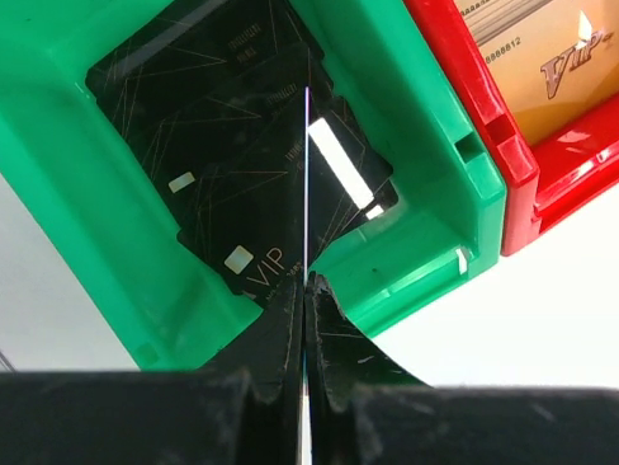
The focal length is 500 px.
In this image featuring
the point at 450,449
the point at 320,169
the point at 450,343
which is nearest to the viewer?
the point at 450,449

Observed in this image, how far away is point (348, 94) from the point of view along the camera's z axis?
209 millimetres

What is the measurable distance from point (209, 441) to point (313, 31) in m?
0.196

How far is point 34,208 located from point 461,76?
12.6 centimetres

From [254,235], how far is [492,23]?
0.421 feet

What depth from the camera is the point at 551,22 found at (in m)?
0.190

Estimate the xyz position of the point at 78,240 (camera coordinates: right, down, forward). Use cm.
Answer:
(-6.7, 0.2, 14.2)

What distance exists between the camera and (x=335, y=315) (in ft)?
0.359

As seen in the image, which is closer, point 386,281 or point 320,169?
point 386,281

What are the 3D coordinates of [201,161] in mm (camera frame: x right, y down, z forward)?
(-46, -30, 209)

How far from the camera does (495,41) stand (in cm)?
18.9

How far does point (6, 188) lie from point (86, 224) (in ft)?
0.311

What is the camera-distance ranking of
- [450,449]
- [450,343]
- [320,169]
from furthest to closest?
[450,343], [320,169], [450,449]

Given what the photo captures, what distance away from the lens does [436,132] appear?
14.4 centimetres

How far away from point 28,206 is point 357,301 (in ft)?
0.371

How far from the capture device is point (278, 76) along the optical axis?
205 mm

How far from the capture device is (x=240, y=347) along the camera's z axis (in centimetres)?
9.1

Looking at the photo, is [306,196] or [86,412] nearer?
[86,412]

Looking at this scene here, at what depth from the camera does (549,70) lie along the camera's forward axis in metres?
0.198

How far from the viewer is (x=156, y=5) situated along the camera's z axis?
198 mm

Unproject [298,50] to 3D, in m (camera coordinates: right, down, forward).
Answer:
(-0.005, -0.075, 0.203)

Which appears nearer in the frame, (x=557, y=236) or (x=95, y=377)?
(x=95, y=377)

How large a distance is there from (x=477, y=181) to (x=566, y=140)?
0.081 metres
